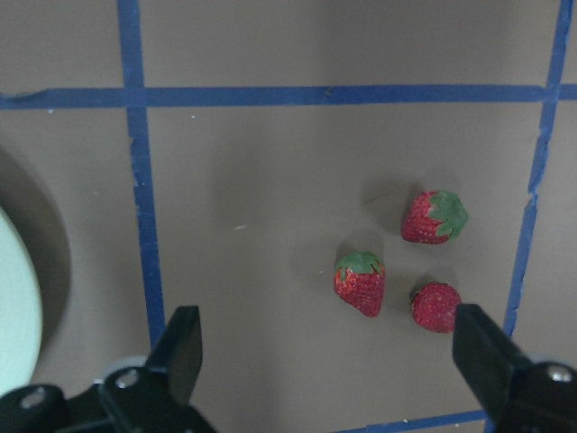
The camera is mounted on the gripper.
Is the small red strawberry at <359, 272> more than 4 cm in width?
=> No
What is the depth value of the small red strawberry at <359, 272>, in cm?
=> 23.7 cm
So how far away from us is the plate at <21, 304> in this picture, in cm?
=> 21.2 cm
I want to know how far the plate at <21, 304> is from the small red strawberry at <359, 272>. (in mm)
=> 177 mm
